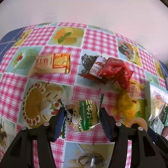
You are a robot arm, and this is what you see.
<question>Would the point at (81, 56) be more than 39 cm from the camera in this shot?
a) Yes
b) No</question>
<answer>b</answer>
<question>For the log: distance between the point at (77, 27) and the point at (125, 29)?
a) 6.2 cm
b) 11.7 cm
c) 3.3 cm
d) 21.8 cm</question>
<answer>d</answer>
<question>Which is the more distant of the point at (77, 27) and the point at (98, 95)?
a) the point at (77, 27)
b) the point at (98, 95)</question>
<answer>a</answer>
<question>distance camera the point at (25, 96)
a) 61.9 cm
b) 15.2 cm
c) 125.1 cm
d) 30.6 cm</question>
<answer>b</answer>
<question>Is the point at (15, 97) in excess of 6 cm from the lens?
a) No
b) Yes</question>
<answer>b</answer>
